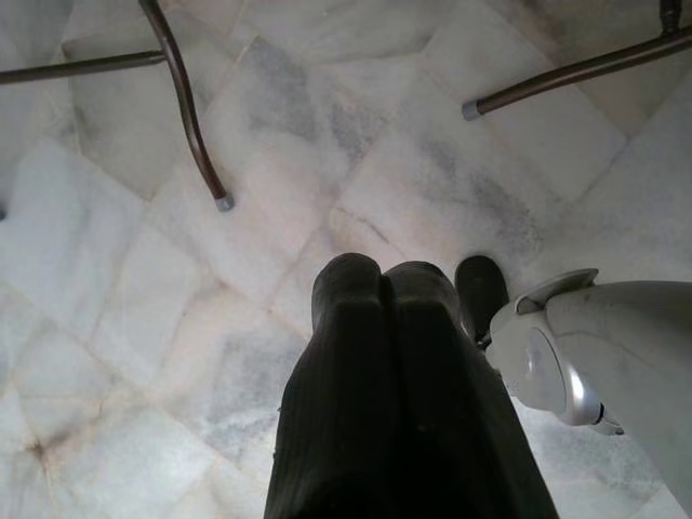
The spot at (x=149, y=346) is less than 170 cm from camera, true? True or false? true
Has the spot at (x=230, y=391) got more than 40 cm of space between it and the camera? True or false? true
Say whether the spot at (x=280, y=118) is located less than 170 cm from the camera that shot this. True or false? true
